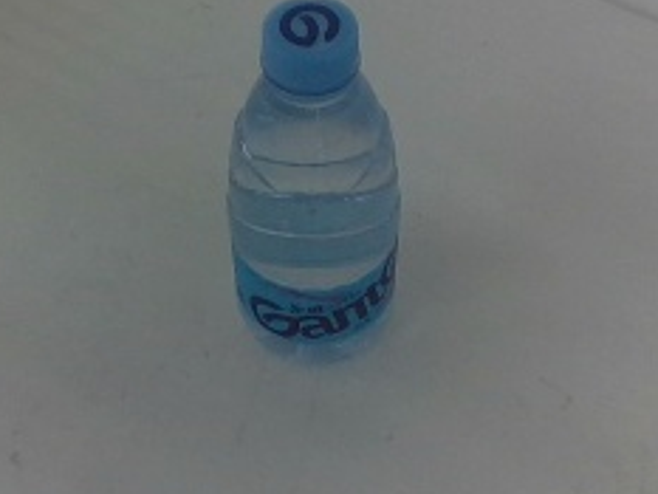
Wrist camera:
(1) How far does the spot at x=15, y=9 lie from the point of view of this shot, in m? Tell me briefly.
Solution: Roughly 0.643 m.
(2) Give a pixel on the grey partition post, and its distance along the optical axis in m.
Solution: This photo doesn't show any grey partition post.
